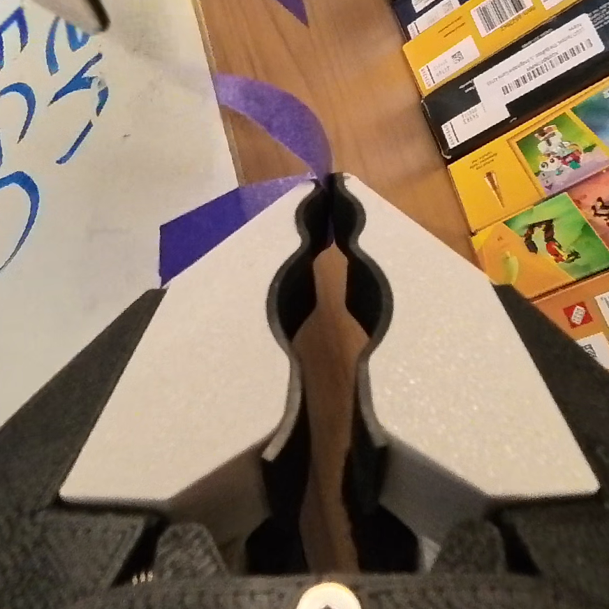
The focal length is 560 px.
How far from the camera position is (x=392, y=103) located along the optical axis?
0.294 metres

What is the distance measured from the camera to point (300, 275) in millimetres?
107

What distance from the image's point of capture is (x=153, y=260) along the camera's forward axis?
0.179 meters

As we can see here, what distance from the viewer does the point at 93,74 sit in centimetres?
20.8

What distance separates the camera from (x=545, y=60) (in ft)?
0.922

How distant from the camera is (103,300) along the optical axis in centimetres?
19.3

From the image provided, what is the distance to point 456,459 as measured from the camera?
0.230ft

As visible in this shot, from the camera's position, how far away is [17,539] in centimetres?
6.6
